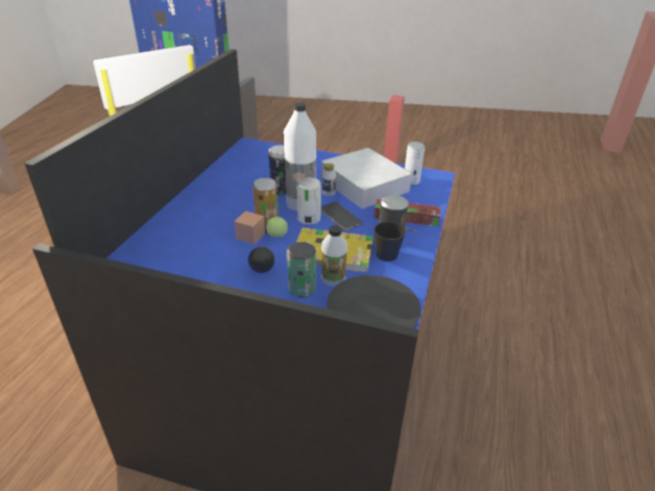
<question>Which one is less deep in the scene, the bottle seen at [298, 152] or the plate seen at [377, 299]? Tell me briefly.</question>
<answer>The plate, it seems.</answer>
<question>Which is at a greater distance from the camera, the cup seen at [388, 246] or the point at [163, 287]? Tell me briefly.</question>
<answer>The cup seen at [388, 246] is further away.</answer>
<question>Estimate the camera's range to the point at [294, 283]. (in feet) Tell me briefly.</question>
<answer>I'd estimate 3.9 ft.</answer>
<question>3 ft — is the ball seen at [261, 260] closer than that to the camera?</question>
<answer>No</answer>
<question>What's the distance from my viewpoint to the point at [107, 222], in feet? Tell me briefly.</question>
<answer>4.3 ft.</answer>
